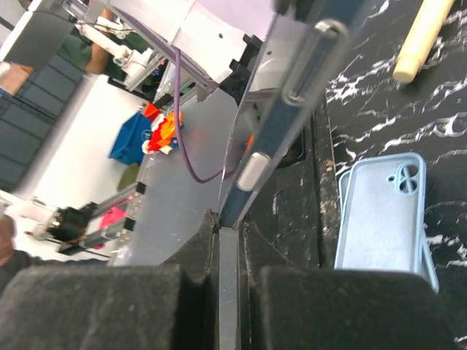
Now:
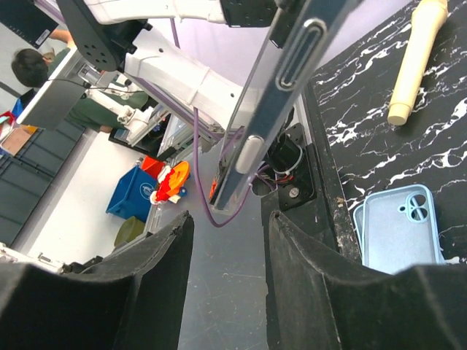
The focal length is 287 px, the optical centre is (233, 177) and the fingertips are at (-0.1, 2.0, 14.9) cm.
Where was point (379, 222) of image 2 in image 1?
[364, 191]
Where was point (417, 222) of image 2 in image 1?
[404, 195]
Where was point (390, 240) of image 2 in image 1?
[372, 212]
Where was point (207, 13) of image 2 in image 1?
out of view
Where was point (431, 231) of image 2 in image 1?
[417, 206]
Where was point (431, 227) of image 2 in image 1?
[418, 201]
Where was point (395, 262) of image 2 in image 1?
[373, 236]
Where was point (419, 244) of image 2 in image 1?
[401, 219]
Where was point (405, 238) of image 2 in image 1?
[388, 210]
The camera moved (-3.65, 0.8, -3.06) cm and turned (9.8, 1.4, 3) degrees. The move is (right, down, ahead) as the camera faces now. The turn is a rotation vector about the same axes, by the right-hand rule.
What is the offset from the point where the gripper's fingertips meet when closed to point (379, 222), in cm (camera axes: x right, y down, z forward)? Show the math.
In image 1: (364, 191)
Lens distortion: small
Without the rotation = (364, 191) rotated by (-9.8, -1.4, -3) degrees = (360, 234)
Parallax in x = 360 - 379 = -19 px
Pixels from centre = 360 - 233 = 127 px
Depth = (focal length * move right - pixels from centre * move ahead) / parallax = (287 * (-3.65) - 127 * (-3.06)) / (-19) = (-1047.55 - (-388.62)) / (-19) = -658.93 / (-19) = 34.7 cm
Right of the camera = (x - centre x) * depth / focal length = (379 - 233) * 34.7 / 287 = 17.7 cm
Down from the camera = (y - centre y) * depth / focal length = (222 - 177) * 34.7 / 287 = 5.4 cm
From the fingertips = (right, down, depth) - fingertips = (17.7, 5.4, 34.7) - (-0.1, 2.0, 14.9) = (17.8, 3.4, 19.8) cm
Between the fingers? no
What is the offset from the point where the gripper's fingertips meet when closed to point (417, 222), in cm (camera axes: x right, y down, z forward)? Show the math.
In image 1: (404, 195)
Lens distortion: small
Without the rotation = (404, 195) rotated by (-9.8, -1.4, -3) degrees = (400, 236)
Parallax in x = 400 - 417 = -17 px
Pixels from centre = 400 - 233 = 167 px
Depth = (focal length * move right - pixels from centre * move ahead) / parallax = (287 * (-3.65) - 167 * (-3.06)) / (-17) = (-1047.55 - (-511.02)) / (-17) = -536.53 / (-17) = 31.6 cm
Right of the camera: about 20.5 cm
Down from the camera: about 5.0 cm
From the fingertips = (right, down, depth) - fingertips = (20.5, 5.0, 31.6) - (-0.1, 2.0, 14.9) = (20.6, 3.0, 16.7) cm
Between the fingers? no
